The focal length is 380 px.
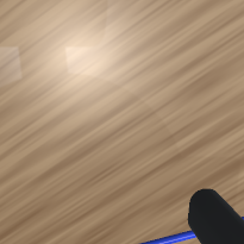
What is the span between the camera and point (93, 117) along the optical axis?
140 millimetres

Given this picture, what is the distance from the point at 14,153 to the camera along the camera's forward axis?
13.7cm

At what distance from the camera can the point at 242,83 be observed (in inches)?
5.85

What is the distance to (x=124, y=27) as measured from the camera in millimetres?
134
